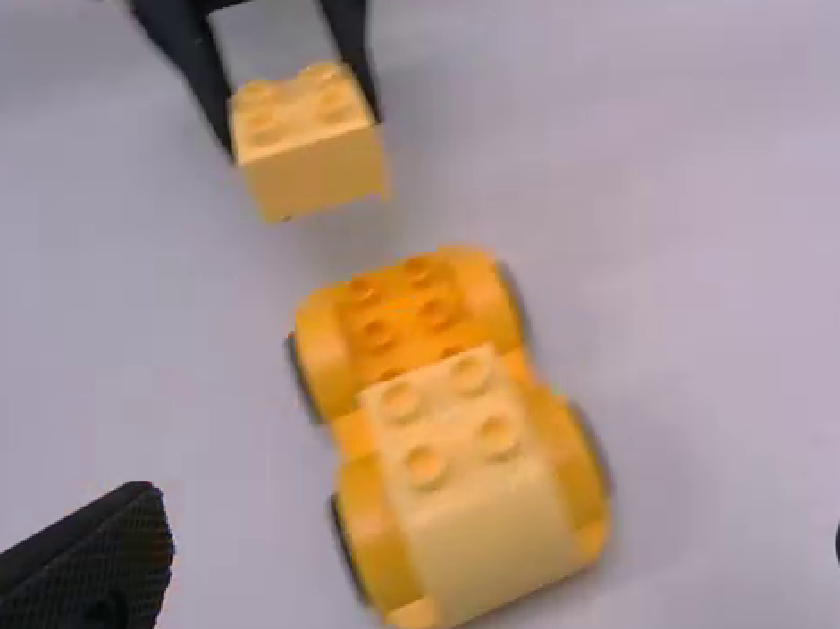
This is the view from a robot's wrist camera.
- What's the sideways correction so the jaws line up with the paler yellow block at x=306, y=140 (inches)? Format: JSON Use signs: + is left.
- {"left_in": 1.7}
